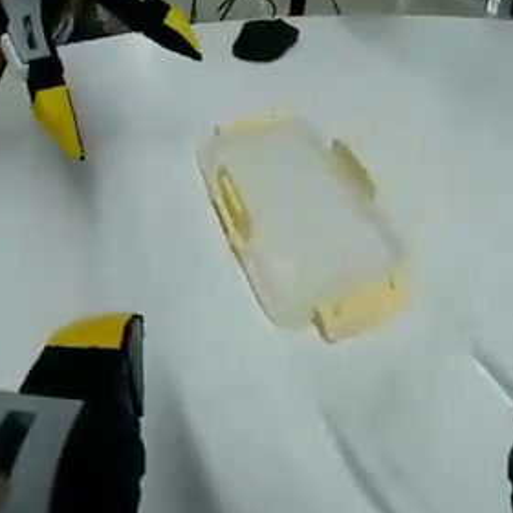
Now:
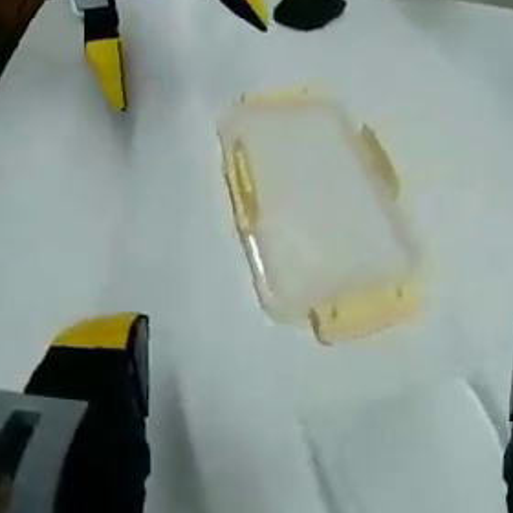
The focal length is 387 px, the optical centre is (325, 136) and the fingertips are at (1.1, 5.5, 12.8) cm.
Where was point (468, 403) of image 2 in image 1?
[477, 377]
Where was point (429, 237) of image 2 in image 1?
[411, 233]
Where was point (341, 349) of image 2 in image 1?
[347, 343]
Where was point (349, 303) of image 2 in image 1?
[349, 300]
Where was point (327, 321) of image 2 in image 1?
[330, 319]
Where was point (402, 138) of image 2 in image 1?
[372, 148]
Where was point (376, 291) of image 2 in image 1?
[371, 286]
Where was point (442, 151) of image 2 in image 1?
[411, 154]
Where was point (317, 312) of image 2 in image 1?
[320, 311]
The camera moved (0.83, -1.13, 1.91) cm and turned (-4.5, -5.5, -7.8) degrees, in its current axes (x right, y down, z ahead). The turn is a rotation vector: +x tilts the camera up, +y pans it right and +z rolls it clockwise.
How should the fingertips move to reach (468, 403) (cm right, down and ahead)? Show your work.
Same point in image 1: (477, 377)
Lens distortion: too large to triangulate
Estimated depth ~ 17.5 cm
Right of the camera ~ 8.3 cm
Down from the camera ~ 15.6 cm
Offset = (right, down, depth) - fingertips = (8.3, 15.6, 17.5) - (1.1, 5.5, 12.8) = (7.2, 10.1, 4.7) cm
Would the fingertips close on that exact spot? no
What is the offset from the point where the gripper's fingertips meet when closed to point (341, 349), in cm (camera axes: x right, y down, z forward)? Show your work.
Same point in image 1: (347, 343)
Lens distortion: significant, but it mostly cancels in the depth
With the camera's turn undone = (347, 343) rotated by (4.5, 5.5, 7.8) degrees = (357, 310)
Disparity in y = 310 - 349 = -39 px
Pixels from centre = 310 - 136 = 174 px
Depth = (focal length * move down - pixels from centre * move ahead) / disparity = (387 * (-1.13) - 174 * 1.91) / (-39) = (-437.31 - 332.34) / (-39) = -769.65 / (-39) = 19.7 cm
Right of the camera ~ 0.9 cm
Down from the camera ~ 12.1 cm
Offset = (right, down, depth) - fingertips = (0.9, 12.1, 19.7) - (1.1, 5.5, 12.8) = (-0.2, 6.6, 6.9) cm
Would the fingertips close on that exact spot? no
